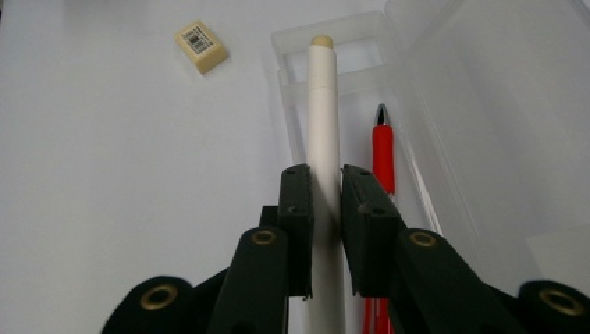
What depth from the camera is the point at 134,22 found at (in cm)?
23.4

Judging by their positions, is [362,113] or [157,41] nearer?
[362,113]

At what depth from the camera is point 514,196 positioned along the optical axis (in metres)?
0.12

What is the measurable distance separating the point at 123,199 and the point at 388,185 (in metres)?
0.15

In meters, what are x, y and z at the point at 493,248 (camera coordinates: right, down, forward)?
(0.091, 0.037, 0.137)

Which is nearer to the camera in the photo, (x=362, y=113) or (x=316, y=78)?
(x=316, y=78)

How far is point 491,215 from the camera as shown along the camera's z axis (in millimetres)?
134

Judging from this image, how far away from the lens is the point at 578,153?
98mm

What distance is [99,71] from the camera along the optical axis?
0.721 feet

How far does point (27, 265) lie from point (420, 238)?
0.21m

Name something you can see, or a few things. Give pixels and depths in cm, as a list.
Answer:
- red pen (381, 156): 15.8 cm
- white pen (323, 105): 9.7 cm
- small cream eraser (202, 46): 19.9 cm

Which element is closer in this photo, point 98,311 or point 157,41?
point 98,311

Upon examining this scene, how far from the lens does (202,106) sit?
198 millimetres

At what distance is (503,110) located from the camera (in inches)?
4.79

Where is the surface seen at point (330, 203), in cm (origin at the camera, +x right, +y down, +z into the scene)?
(1.0, 1.1, 8.8)

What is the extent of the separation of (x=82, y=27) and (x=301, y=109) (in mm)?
195

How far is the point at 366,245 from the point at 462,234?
4.25 inches

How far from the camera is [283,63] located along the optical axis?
202 millimetres
